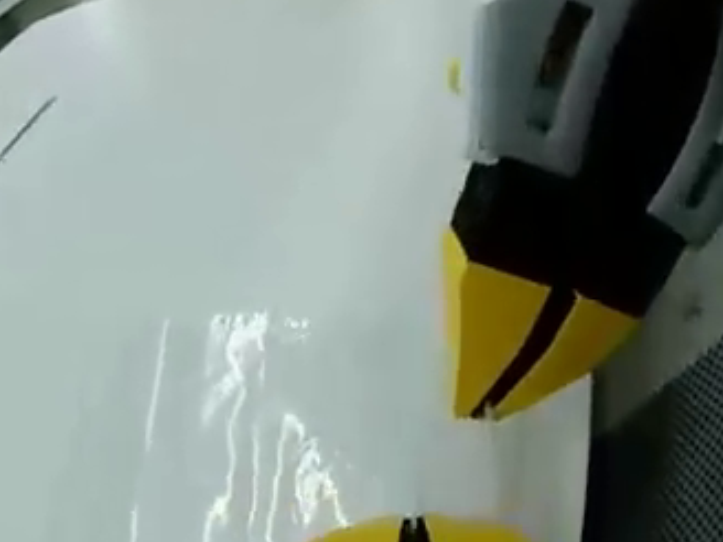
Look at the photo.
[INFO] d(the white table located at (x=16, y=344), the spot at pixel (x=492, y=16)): 12.4 in
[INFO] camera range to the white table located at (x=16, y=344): 9.6 in
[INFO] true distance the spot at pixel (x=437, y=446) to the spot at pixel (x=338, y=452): 1.6 in
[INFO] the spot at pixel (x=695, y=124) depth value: 3.2 in
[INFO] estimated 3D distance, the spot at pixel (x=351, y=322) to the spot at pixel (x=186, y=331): 3.5 in
